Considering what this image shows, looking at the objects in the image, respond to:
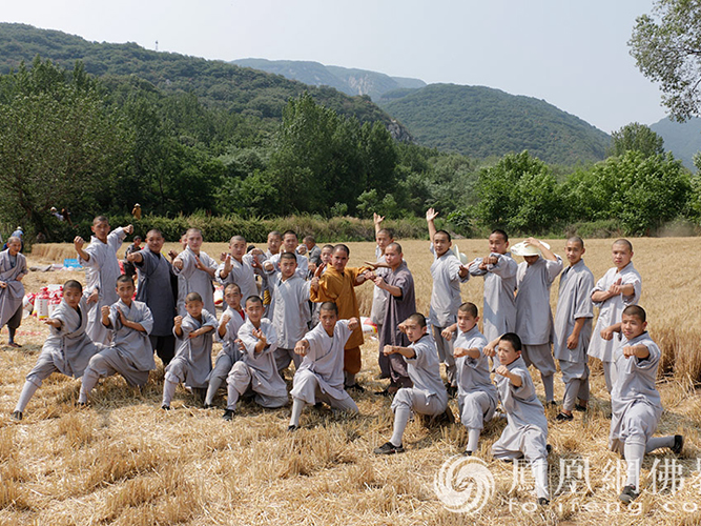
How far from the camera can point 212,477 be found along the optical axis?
494 centimetres

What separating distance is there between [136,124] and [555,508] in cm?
5096

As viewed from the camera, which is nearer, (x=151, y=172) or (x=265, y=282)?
(x=265, y=282)

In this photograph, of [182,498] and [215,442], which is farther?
[215,442]

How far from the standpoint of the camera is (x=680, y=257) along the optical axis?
19.0 m

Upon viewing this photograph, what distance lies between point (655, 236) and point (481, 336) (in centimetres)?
4482

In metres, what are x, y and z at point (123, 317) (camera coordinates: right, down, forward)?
(-3.04, 0.72, 7.23)

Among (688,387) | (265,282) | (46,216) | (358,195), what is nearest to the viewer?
(688,387)

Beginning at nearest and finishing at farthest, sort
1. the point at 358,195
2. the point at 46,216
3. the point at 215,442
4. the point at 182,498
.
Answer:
1. the point at 182,498
2. the point at 215,442
3. the point at 46,216
4. the point at 358,195

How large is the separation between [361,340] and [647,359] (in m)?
3.67

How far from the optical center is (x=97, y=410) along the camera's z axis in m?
6.67

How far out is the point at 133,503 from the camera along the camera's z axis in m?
4.44

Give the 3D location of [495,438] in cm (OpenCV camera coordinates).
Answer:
(155, 187, 575)

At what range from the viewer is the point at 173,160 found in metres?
48.8

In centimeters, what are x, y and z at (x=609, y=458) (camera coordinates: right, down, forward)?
(251, 189, 522)

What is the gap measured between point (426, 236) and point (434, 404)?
1562 inches

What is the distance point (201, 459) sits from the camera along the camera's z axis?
5.35 m

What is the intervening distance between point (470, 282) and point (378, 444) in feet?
31.5

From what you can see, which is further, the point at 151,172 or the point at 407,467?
the point at 151,172

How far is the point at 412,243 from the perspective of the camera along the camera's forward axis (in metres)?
33.4

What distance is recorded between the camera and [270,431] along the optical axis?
5.94 metres

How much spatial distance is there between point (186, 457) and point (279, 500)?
1311mm

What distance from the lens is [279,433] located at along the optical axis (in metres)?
5.93
